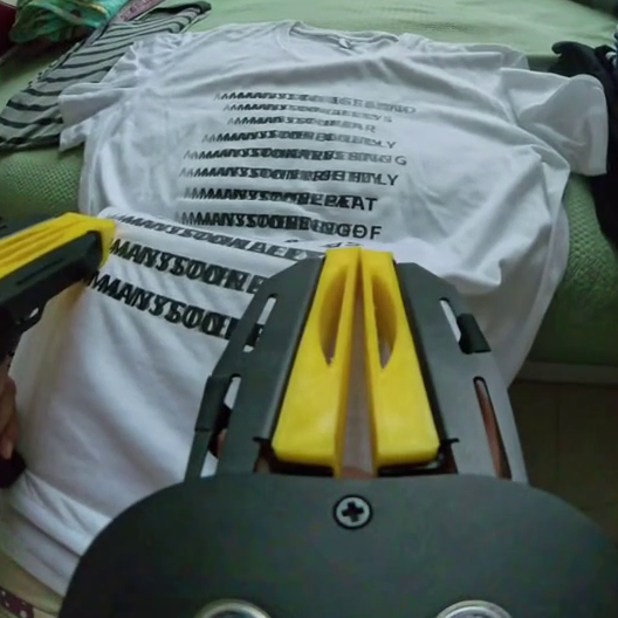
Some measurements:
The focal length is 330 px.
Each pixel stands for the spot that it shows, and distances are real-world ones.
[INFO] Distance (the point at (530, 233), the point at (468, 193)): 6.4 centimetres
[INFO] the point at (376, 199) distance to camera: 25.9 centimetres
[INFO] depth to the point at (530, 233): 22.3 centimetres
